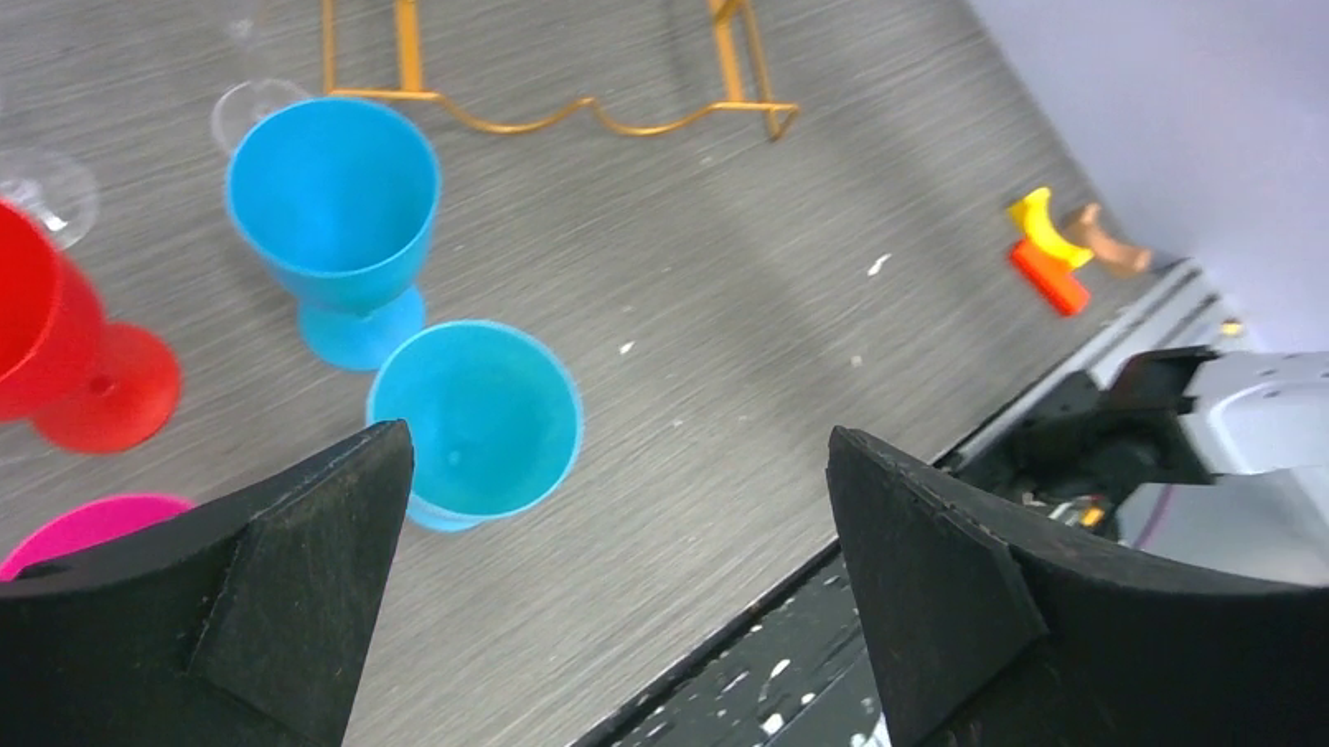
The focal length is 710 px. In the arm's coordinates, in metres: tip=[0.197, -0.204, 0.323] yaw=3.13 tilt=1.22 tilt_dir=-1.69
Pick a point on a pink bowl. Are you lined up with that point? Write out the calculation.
Pink bowl: at (112, 516)
Where the gripper would land, going straight down: (474, 544)
Error right in the image: about -0.139 m
Error up in the image: about -0.006 m (as if seen from straight overhead; perspective puts the point's pixel above the landing spot)
Image right, in the arm's axes = (cos(yaw), sin(yaw)) = (cos(3.13), sin(3.13)) = (-1.000, 0.012)
Image up, in the arm's axes = (-sin(yaw), cos(yaw)) = (-0.012, -1.000)
Move = error right * image right + error up * image up = -0.139 * (-1.000, 0.012) + (-0.006) * (-0.012, -1.000) = (0.139, 0.004) m
New position = tip + move = (0.197, -0.204) + (0.139, 0.004) = (0.336, -0.200) m
Distance to move = sqrt(0.139^2 + 0.004^2) = 0.139 m
Lined up (within 0.02 m)? 0.139 >= 0.02, so no
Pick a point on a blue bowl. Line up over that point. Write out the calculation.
Blue bowl: at (477, 385)
Where the gripper would land, going straight down: (474, 544)
Error right in the image: about -0.014 m
Error up in the image: about 0.067 m
Image right, in the arm's axes = (cos(yaw), sin(yaw)) = (cos(3.13), sin(3.13)) = (-1.000, 0.012)
Image up, in the arm's axes = (-sin(yaw), cos(yaw)) = (-0.012, -1.000)
Move = error right * image right + error up * image up = -0.014 * (-1.000, 0.012) + 0.067 * (-0.012, -1.000) = (0.013, -0.067) m
New position = tip + move = (0.197, -0.204) + (0.013, -0.067) = (0.210, -0.271) m
Distance to move = sqrt(0.013^2 + (-0.067)^2) = 0.068 m
Lined up before the move (within 0.02 m)? 0.068 >= 0.02, so no
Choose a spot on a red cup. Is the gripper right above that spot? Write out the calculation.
Red cup: at (68, 371)
Where the gripper would land, going straight down: (474, 544)
Error right in the image: about -0.175 m
Error up in the image: about 0.053 m
Image right, in the arm's axes = (cos(yaw), sin(yaw)) = (cos(3.13), sin(3.13)) = (-1.000, 0.012)
Image up, in the arm's axes = (-sin(yaw), cos(yaw)) = (-0.012, -1.000)
Move = error right * image right + error up * image up = -0.175 * (-1.000, 0.012) + 0.053 * (-0.012, -1.000) = (0.174, -0.055) m
New position = tip + move = (0.197, -0.204) + (0.174, -0.055) = (0.371, -0.259) m
Distance to move = sqrt(0.174^2 + (-0.055)^2) = 0.182 m
Lined up (within 0.02 m)? 0.182 >= 0.02, so no
